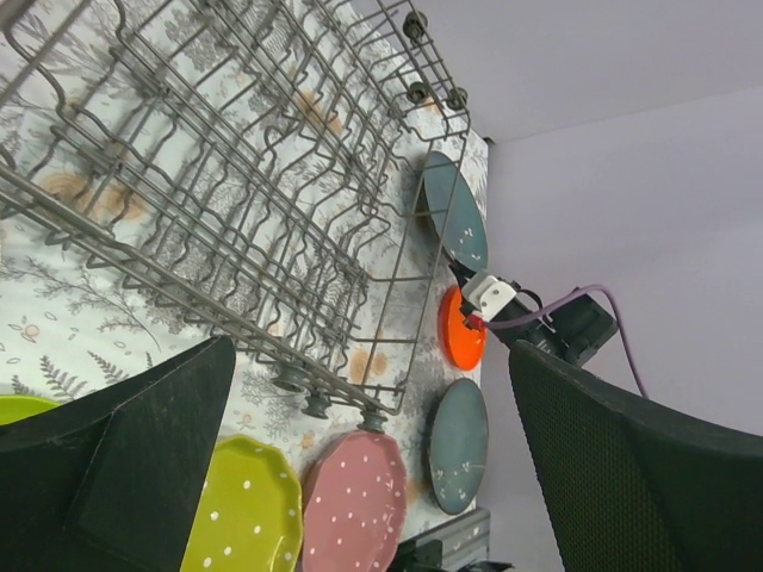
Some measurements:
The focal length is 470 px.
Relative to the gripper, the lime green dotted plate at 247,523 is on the left.
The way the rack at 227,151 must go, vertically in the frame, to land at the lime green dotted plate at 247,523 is down.
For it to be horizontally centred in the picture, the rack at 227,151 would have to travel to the right.
